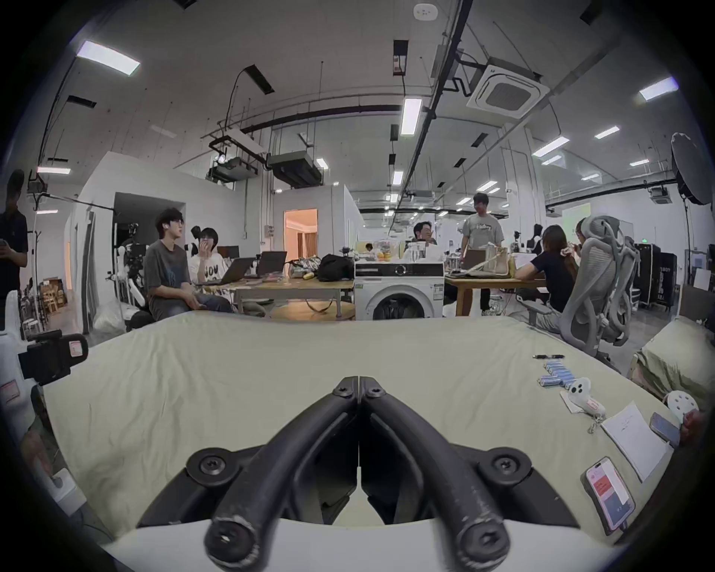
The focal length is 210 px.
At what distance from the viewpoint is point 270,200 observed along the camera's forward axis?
5.98 metres

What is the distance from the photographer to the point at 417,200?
7823 millimetres

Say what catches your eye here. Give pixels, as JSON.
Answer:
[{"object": "phone", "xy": [607, 492]}, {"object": "pen", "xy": [549, 357]}]

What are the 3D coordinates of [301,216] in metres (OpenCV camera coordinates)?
(-1.789, -2.220, 6.355)

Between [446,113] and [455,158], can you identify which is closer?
[446,113]

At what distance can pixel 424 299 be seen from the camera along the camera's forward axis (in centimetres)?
132.9

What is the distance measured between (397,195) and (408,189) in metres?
0.53

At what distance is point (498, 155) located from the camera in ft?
16.81

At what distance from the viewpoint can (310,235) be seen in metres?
6.51

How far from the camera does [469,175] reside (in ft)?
23.09

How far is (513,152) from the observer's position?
4.42m

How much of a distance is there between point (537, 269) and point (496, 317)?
0.53 m

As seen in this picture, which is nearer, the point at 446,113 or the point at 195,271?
the point at 195,271

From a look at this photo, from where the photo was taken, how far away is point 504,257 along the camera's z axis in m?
1.23

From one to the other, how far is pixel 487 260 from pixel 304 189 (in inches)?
238.04

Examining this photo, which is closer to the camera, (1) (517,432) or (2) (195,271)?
(1) (517,432)

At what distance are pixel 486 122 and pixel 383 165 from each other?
14.071ft

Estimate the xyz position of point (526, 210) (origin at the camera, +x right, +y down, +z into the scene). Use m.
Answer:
(4.933, -2.209, 4.622)
